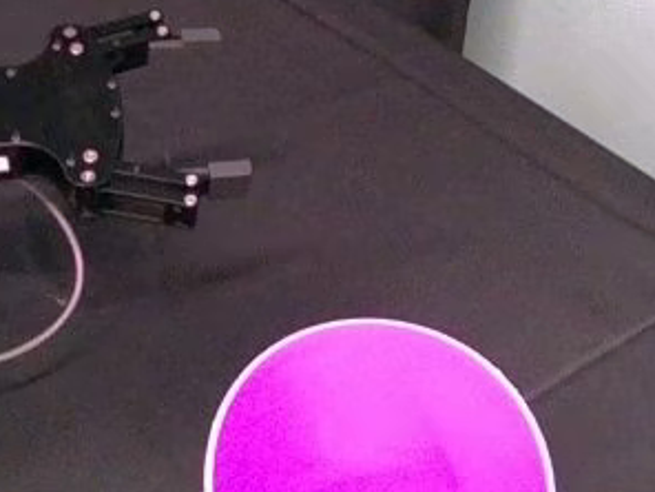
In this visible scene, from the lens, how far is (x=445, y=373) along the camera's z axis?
16.9 centimetres

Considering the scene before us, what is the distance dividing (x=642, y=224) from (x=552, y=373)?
5.47 inches

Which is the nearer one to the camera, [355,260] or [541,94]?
[355,260]

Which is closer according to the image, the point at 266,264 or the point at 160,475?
the point at 160,475

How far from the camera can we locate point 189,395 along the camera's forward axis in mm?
411

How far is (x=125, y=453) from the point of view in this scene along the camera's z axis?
1.265ft

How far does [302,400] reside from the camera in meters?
0.174

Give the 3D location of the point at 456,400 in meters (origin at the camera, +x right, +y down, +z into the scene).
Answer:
(0.025, 0.030, 0.170)

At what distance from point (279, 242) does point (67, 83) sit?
0.164 m

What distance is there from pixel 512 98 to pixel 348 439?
48.2 cm

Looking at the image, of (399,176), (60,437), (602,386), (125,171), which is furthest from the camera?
(399,176)

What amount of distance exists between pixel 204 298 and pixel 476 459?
304 mm

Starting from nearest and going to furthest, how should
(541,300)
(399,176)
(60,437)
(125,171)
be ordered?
(125,171)
(60,437)
(541,300)
(399,176)

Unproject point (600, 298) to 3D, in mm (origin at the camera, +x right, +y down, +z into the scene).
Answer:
(147, 28, 471)

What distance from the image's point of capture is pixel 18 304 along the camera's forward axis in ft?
1.482

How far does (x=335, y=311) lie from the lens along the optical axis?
0.457 metres

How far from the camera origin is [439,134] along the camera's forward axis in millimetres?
586

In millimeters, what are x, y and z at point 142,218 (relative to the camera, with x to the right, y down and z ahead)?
(-79, -12, 370)

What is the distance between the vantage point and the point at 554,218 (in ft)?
1.712

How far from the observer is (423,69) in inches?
25.60

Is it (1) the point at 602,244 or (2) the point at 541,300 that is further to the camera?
(1) the point at 602,244

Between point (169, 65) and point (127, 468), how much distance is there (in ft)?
1.159

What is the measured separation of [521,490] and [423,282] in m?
0.314
